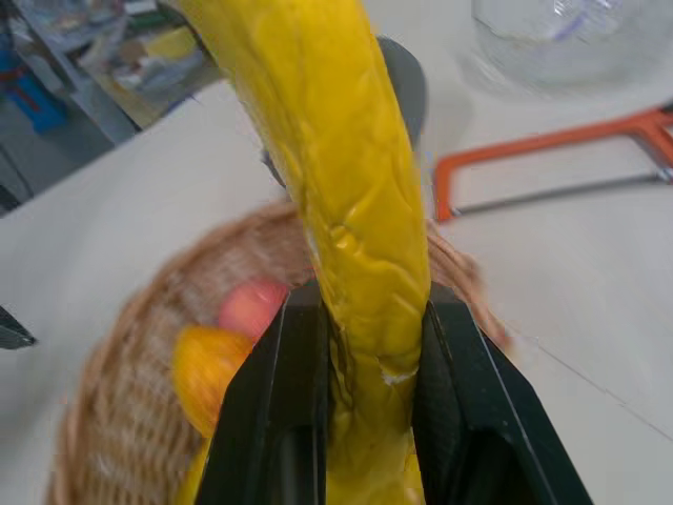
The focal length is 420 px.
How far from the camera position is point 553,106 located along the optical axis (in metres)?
0.363

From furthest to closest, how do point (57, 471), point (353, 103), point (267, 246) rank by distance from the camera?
point (267, 246) > point (57, 471) > point (353, 103)

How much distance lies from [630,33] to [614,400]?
1.068 ft

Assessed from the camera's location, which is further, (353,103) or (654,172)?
(654,172)

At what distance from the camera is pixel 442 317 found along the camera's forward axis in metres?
0.070

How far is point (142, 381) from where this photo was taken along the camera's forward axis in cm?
21.1

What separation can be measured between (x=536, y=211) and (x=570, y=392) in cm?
13.1

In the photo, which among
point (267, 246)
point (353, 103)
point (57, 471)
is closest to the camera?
point (353, 103)

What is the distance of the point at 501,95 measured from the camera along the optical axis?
1.297ft

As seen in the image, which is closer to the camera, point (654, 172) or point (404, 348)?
point (404, 348)

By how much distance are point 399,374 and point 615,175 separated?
0.305m

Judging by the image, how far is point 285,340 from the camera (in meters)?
0.065

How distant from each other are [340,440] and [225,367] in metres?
0.118

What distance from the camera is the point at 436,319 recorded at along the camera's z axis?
0.228 ft

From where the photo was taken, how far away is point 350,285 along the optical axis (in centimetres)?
6.6

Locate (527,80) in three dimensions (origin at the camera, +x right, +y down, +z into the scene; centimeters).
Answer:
(18.9, -16.5, 39.7)

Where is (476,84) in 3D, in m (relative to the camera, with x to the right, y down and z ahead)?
(0.147, -0.169, 0.417)

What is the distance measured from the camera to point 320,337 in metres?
0.066

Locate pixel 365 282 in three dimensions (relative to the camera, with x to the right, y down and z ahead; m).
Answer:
(0.005, 0.005, 0.065)

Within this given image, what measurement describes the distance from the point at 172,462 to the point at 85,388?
0.057m

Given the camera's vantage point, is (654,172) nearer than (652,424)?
No

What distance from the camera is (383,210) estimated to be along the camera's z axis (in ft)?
0.205

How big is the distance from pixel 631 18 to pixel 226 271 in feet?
1.286
